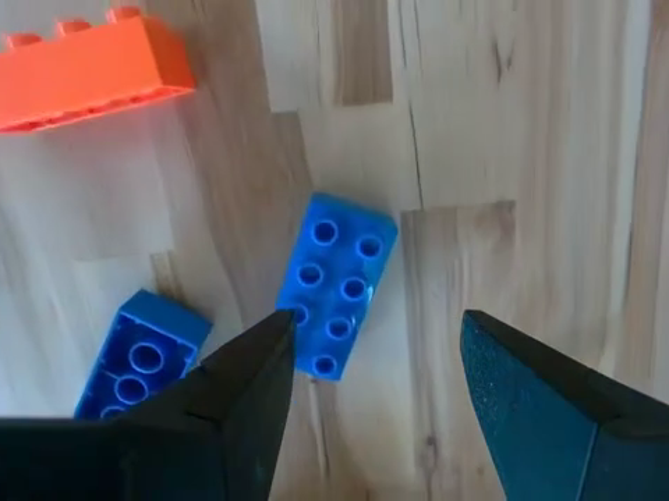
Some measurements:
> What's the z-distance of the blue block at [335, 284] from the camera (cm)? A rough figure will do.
16 cm
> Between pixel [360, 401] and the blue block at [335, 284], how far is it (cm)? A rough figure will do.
7 cm
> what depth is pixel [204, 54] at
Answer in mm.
158 mm
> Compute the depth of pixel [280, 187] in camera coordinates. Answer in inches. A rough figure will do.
7 in
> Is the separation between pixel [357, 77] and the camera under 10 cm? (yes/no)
No
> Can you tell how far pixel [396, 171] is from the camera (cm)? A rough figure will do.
17 cm
